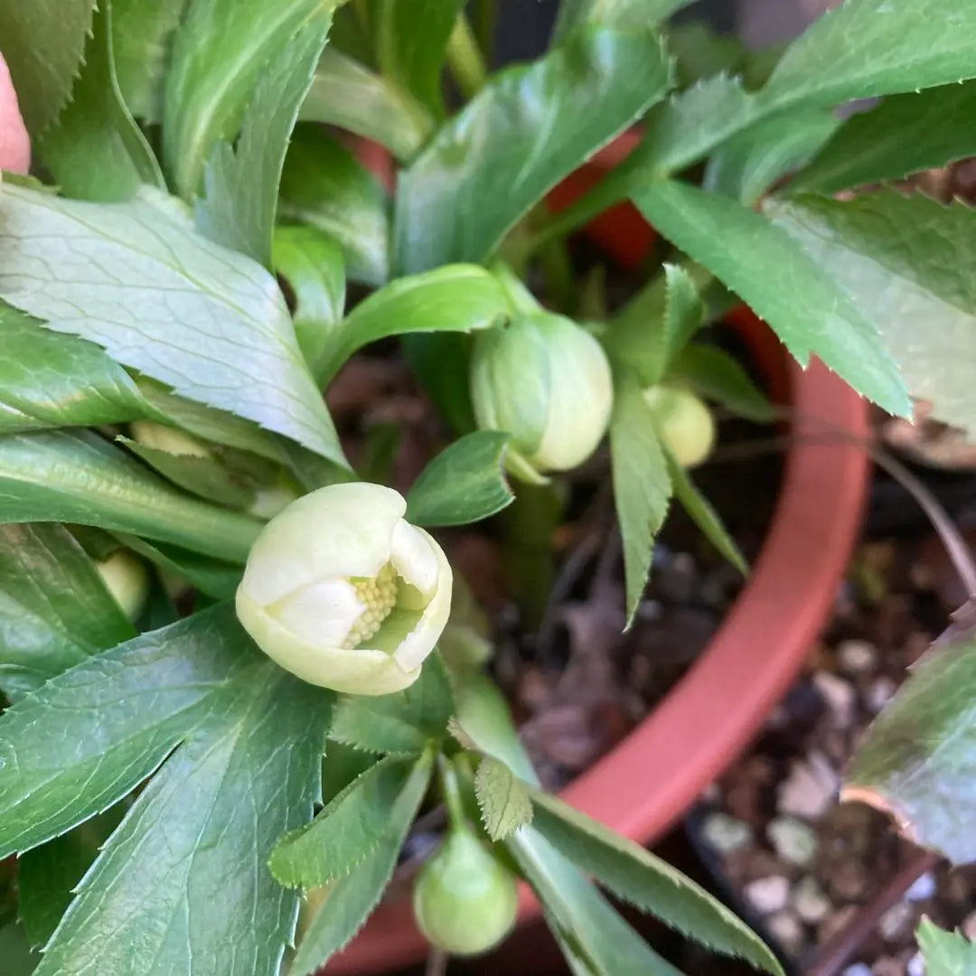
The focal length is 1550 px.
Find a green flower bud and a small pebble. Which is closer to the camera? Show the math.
Green flower bud: at (346, 589), depth ≈ 20.6 cm
Small pebble: at (808, 788), depth ≈ 32.1 cm
Comparison: 20.6 < 32.1
Answer: green flower bud
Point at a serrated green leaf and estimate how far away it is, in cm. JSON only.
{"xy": [521, 143], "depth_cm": 25.6}
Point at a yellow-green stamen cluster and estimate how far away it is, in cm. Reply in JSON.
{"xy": [374, 605], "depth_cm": 21.6}
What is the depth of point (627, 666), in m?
0.336
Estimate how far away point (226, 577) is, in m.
0.237
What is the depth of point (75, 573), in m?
0.227
